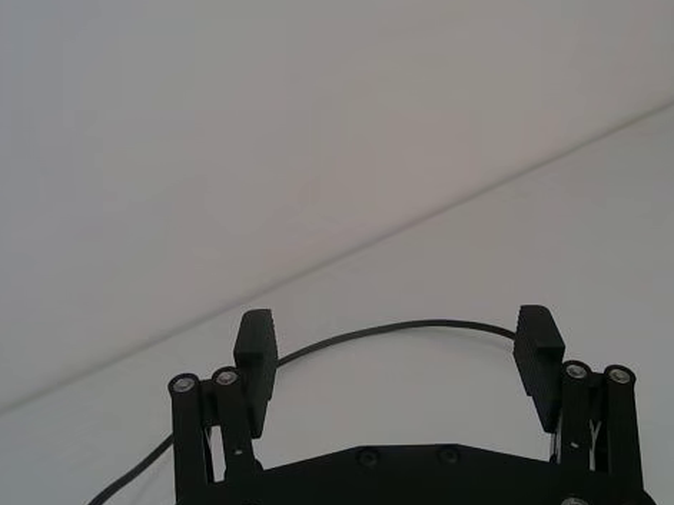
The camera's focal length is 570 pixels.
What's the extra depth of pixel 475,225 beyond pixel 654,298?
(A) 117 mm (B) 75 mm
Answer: (A) 117 mm
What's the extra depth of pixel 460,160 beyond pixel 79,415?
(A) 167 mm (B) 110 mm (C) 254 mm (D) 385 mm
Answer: (B) 110 mm
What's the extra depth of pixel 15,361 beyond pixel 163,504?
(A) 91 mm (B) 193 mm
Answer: (A) 91 mm
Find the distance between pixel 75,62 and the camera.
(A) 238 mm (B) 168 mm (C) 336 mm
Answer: (C) 336 mm
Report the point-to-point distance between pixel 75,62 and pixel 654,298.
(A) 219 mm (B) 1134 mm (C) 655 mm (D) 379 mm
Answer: (D) 379 mm
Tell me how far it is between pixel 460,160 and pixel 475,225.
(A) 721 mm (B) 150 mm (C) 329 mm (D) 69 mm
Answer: (D) 69 mm
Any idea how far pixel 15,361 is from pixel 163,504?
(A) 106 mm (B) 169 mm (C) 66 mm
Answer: (B) 169 mm
